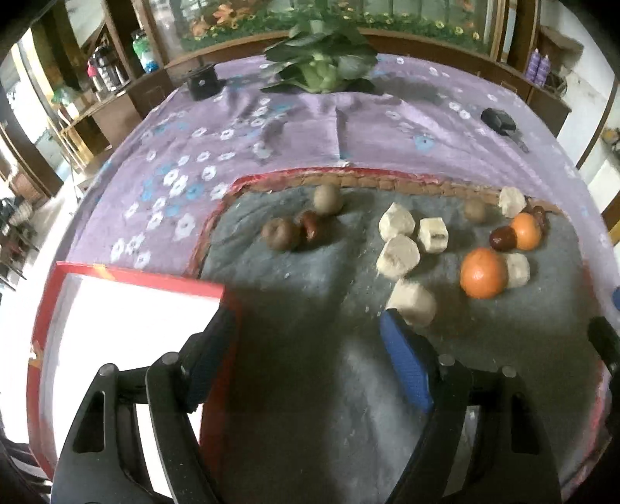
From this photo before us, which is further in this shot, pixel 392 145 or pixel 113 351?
pixel 392 145

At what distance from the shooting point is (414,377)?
0.071 m

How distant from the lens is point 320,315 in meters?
0.141

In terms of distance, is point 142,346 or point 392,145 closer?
point 142,346

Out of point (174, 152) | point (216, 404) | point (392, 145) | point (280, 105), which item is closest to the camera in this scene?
point (216, 404)

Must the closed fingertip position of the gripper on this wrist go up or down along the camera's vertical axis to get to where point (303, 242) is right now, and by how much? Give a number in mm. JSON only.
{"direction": "up", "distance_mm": 42}

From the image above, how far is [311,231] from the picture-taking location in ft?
0.501

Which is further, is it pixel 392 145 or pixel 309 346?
pixel 392 145

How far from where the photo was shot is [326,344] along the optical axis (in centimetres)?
13.2

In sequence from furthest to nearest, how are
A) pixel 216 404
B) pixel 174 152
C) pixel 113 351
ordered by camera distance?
1. pixel 174 152
2. pixel 113 351
3. pixel 216 404

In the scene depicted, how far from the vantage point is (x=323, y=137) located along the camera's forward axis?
0.762 ft

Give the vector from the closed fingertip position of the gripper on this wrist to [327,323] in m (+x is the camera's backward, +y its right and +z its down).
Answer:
(-0.008, 0.013, 0.008)

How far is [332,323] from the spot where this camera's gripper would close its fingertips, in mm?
19

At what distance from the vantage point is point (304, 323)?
0.139 meters

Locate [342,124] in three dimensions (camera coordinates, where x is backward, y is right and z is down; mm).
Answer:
(-240, 40, -145)

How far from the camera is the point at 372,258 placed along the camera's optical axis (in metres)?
0.157

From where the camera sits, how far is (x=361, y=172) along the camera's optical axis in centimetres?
18.8

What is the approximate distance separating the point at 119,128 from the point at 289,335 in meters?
1.678

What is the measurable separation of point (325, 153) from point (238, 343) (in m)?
0.183

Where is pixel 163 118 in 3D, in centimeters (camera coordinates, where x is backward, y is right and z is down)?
(-32.8, -26.3, -24.7)

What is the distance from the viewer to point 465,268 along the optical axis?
12.7 cm

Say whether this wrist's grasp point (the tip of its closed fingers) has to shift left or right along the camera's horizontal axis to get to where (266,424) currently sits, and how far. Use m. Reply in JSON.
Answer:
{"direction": "left", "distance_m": 0.023}

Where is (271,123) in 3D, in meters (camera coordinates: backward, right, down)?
(-0.251, -0.041, -0.153)

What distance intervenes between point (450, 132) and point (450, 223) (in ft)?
0.483

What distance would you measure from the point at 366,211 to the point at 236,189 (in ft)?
0.363

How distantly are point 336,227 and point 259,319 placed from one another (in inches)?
3.18
